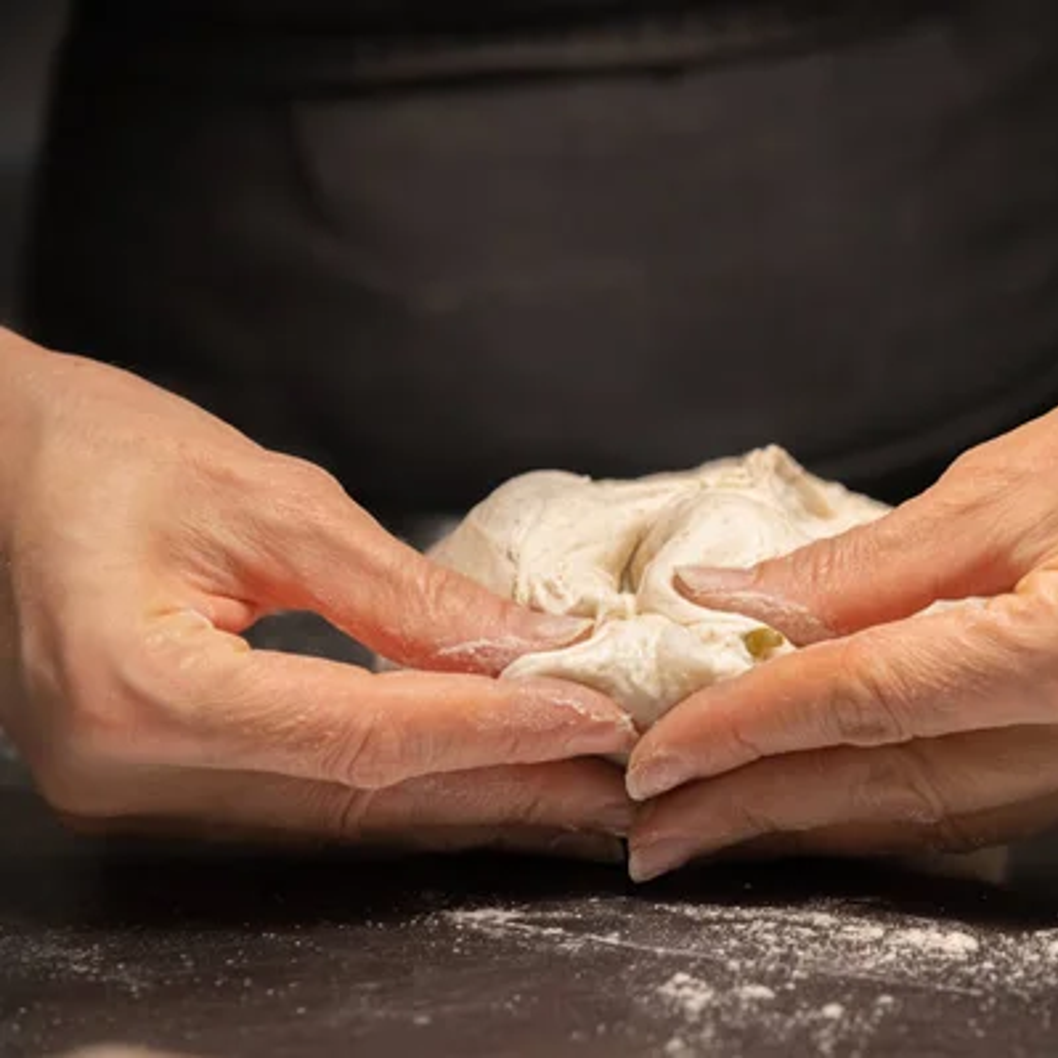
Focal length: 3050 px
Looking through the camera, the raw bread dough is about fifty-eight centimetres away.
